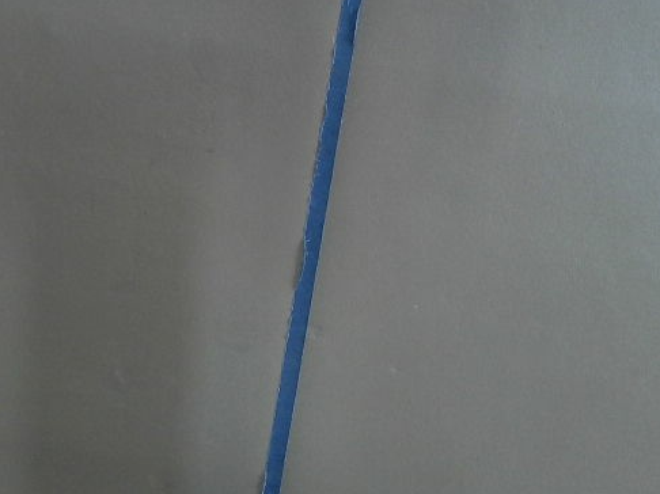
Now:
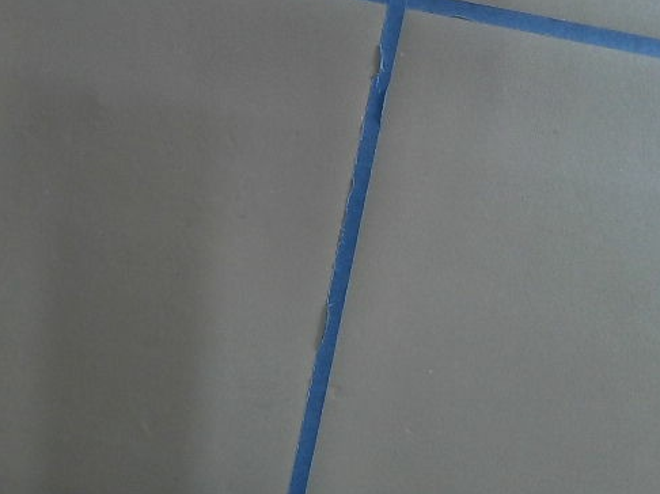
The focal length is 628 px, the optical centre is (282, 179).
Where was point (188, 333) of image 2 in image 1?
[159, 275]
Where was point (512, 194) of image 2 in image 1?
[496, 116]
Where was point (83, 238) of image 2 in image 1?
[43, 179]
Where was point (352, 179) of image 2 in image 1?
[325, 107]
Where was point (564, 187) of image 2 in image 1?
[551, 107]
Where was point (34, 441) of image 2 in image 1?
[5, 394]
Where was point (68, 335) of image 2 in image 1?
[33, 283]
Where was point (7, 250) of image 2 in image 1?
out of view
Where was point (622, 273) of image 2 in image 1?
[615, 196]
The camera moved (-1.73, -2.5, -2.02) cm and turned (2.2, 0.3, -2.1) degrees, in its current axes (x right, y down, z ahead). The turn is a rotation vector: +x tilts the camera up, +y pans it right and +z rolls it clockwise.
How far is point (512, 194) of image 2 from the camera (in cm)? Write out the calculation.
Same point in image 1: (496, 116)
Lens distortion: small
Without the rotation = (496, 116) rotated by (-2.2, -0.3, 2.1) degrees = (493, 148)
Disparity in y = 148 - 194 = -46 px
Pixels from centre = 148 - 179 = -31 px
Depth = (focal length · move down - pixels from centre · move ahead) / disparity = (628 · (-2.5) - (-31) · (-2.02)) / (-46) = (-1570 - 62.62) / (-46) = -1632.62 / (-46) = 35.5 cm
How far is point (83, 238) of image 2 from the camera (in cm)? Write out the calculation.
Same point in image 1: (43, 179)
Lens distortion: small
Without the rotation = (43, 179) rotated by (-2.2, -0.3, 2.1) degrees = (39, 194)
Disparity in x = 39 - 83 = -44 px
Pixels from centre = 39 - 282 = -243 px
Depth = (focal length · move right - pixels from centre · move ahead) / disparity = (628 · (-1.73) - (-243) · (-2.02)) / (-44) = (-1086.44 - 490.86) / (-44) = -1577.3 / (-44) = 35.8 cm
